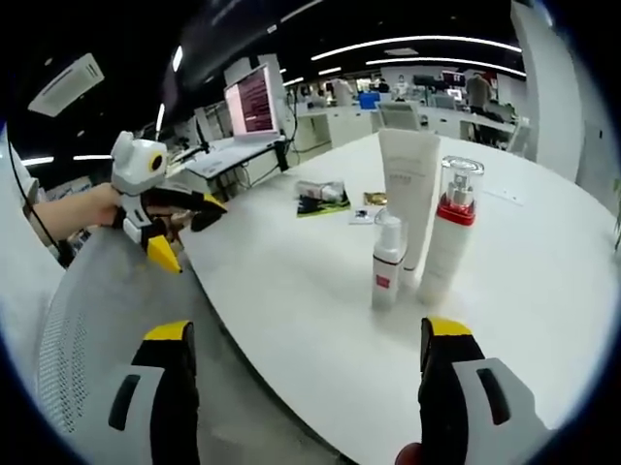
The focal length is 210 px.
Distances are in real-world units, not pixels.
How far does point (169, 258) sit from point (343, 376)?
216mm

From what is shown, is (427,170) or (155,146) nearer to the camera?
(427,170)

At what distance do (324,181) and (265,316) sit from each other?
0.414 m

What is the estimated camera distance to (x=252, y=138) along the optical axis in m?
0.665

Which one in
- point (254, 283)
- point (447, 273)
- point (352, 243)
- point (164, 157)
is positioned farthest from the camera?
point (352, 243)

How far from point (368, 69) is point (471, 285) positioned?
618.3cm

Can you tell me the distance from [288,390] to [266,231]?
1.020ft

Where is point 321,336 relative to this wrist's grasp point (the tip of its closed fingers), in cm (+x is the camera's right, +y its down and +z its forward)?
(0.6, 6.4, 8.8)

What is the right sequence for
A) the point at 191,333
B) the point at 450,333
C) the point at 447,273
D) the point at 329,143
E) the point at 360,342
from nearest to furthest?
the point at 450,333, the point at 191,333, the point at 447,273, the point at 360,342, the point at 329,143

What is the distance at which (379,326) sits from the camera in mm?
208

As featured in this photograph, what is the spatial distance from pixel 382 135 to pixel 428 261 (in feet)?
0.448

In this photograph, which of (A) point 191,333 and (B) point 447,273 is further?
(B) point 447,273

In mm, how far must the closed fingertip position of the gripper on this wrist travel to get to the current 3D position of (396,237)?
92

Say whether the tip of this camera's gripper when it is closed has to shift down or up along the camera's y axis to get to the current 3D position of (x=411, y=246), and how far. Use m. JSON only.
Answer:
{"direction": "up", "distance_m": 0.041}

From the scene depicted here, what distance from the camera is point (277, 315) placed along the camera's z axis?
25.2 centimetres

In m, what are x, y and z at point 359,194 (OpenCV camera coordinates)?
(0.123, -0.092, 0.464)

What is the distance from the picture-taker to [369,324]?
0.214 metres

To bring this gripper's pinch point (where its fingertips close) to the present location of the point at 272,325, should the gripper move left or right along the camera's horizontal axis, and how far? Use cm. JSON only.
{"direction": "left", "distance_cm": 5.5}

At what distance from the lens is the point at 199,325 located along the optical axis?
263 mm

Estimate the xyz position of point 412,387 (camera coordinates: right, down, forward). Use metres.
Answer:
(0.104, 0.152, 0.140)

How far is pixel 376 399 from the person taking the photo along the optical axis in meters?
0.141

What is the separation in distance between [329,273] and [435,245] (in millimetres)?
159

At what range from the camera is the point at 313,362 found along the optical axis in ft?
0.626

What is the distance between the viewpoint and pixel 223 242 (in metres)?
0.421

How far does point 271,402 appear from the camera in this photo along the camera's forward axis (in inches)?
6.67

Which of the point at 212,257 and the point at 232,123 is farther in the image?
the point at 232,123

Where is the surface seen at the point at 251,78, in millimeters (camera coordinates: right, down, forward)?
(-176, -496, 505)
